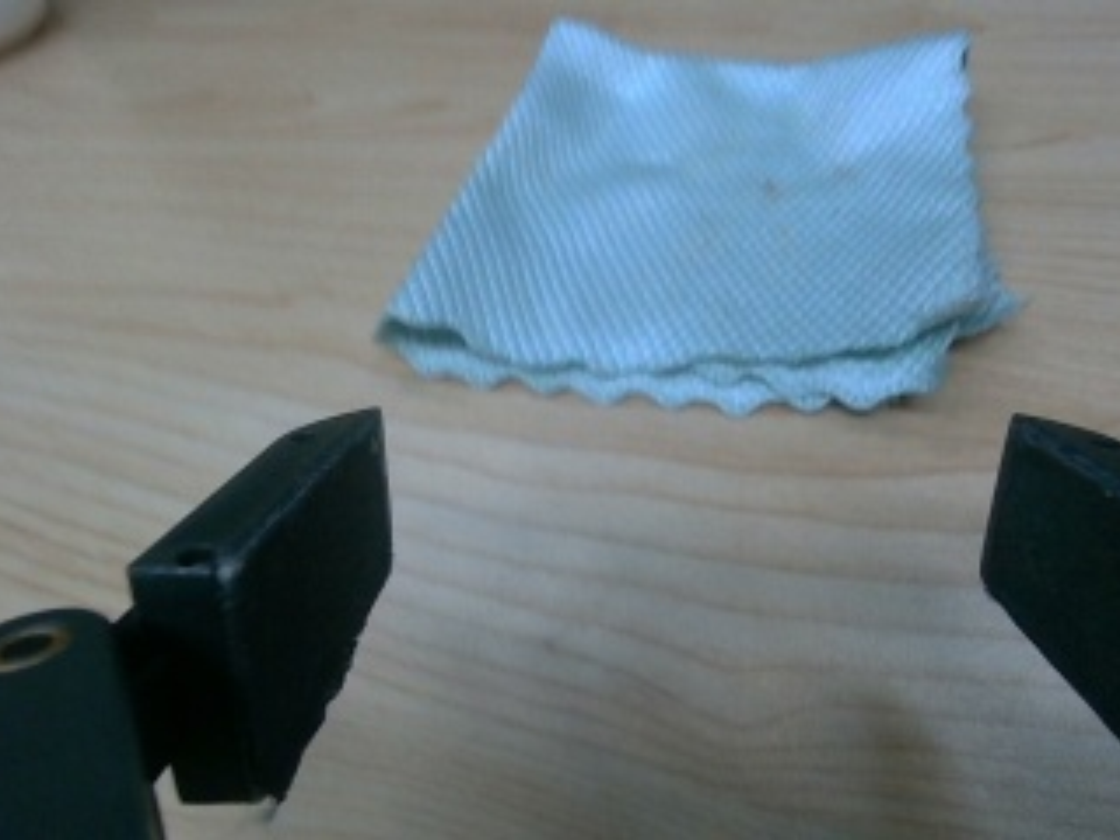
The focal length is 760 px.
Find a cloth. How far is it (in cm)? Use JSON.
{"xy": [729, 225], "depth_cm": 18.3}
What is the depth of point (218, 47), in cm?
29.2
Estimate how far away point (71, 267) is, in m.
0.21
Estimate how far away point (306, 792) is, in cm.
11.7
